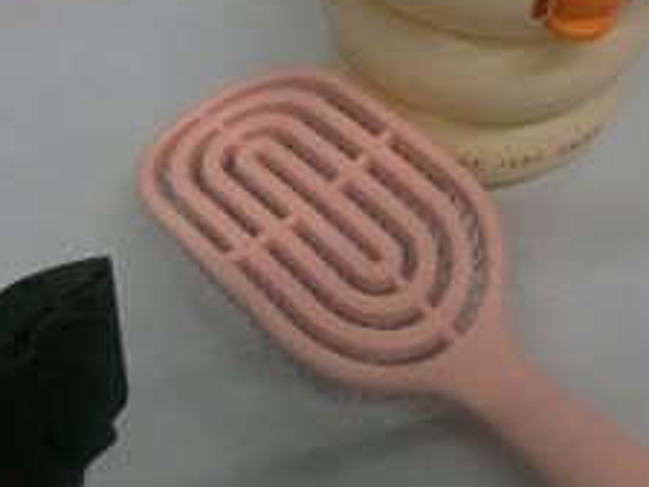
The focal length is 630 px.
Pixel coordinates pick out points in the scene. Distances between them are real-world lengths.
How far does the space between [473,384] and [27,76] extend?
209mm

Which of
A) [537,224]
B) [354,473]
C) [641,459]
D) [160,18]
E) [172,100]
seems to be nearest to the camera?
[641,459]

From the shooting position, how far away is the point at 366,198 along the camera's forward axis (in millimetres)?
179

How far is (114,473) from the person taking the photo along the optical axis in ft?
0.590

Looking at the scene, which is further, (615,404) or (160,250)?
(160,250)

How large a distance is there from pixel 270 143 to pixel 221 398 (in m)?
0.077

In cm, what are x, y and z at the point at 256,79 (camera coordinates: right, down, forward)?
(-2.1, -5.3, 20.7)

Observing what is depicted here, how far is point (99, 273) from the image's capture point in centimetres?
8.4

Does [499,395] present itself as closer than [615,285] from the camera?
Yes

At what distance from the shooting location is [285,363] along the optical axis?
0.191 metres

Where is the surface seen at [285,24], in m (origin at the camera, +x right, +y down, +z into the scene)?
(-0.015, -0.089, 0.260)

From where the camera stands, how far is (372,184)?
0.588 feet

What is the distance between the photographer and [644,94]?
0.748ft

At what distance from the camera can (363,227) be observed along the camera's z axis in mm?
174

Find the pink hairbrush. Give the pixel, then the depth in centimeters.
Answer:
(369, 262), 16.9 centimeters

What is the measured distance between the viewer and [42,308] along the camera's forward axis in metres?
0.075

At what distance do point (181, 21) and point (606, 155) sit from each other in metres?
0.176

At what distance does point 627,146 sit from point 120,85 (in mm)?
191
